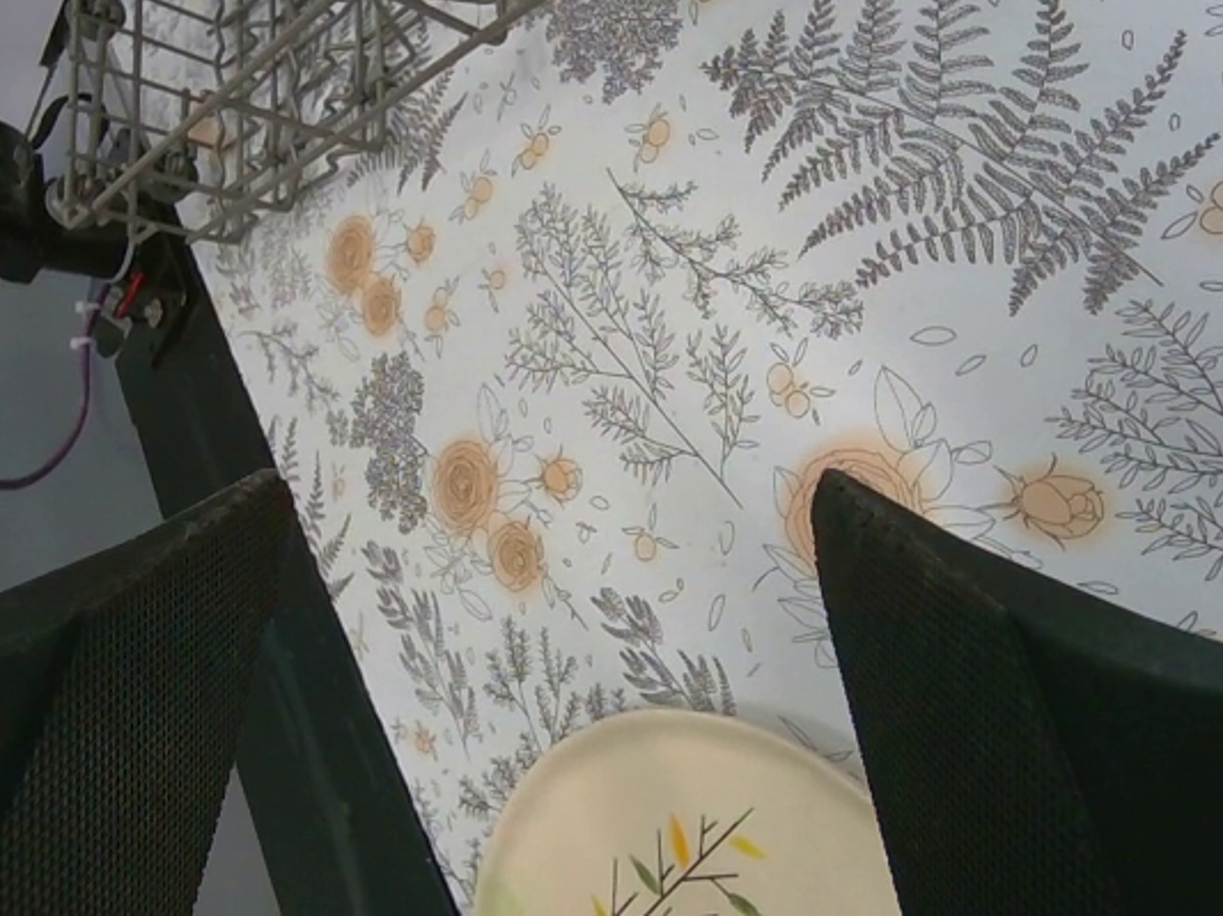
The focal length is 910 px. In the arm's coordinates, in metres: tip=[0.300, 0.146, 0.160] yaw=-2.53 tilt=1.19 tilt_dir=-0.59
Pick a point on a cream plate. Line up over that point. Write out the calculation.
Cream plate: at (664, 811)
Going straight down, the gripper lands at: (898, 509)
Error right in the picture ≈ -0.080 m
Error up in the picture ≈ -0.097 m
Picture right, in the arm's axes = (cos(yaw), sin(yaw)) = (cos(-2.53), sin(-2.53)) = (-0.819, -0.574)
Picture up, in the arm's axes = (-sin(yaw), cos(yaw)) = (0.574, -0.819)
Move = error right × picture right + error up × picture up = -0.080 × (-0.819, -0.574) + (-0.097) × (0.574, -0.819) = (0.010, 0.125) m
Target = tip + move = (0.300, 0.146) + (0.010, 0.125) = (0.310, 0.271) m
Distance to move = √(0.010² + 0.125²) = 0.125 m
Lined up before moving (within 0.02 m)? 0.125 ≥ 0.02, so no
